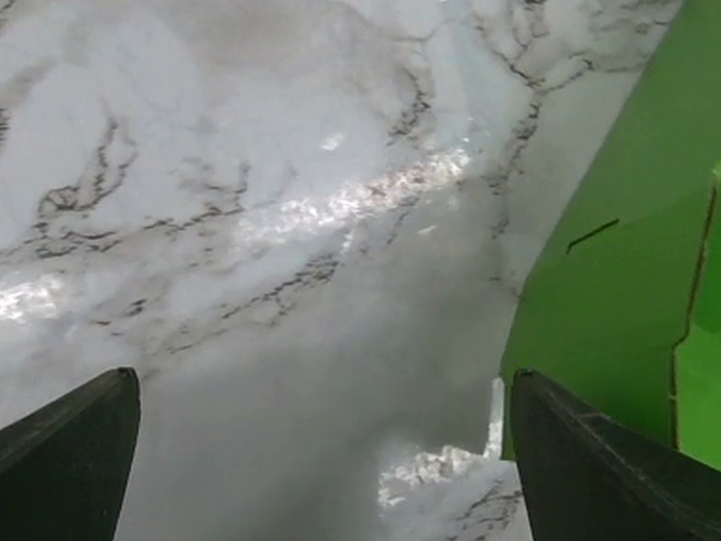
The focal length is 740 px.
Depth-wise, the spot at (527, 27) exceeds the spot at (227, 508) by four centimetres.
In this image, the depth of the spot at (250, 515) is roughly seventeen centimetres.
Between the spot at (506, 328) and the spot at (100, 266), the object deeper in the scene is the spot at (506, 328).
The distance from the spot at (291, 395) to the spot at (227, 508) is three centimetres.
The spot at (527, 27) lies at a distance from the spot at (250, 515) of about fifteen centimetres.
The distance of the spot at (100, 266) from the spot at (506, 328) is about ten centimetres.
